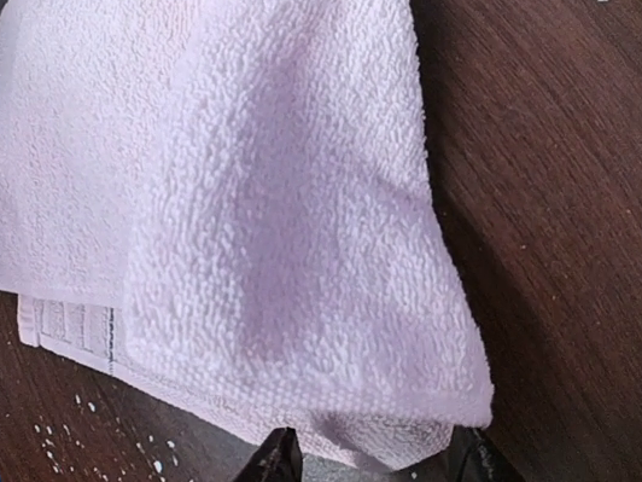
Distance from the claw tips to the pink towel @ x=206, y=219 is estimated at 6.7 centimetres.
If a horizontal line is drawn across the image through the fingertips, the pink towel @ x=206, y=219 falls above it.
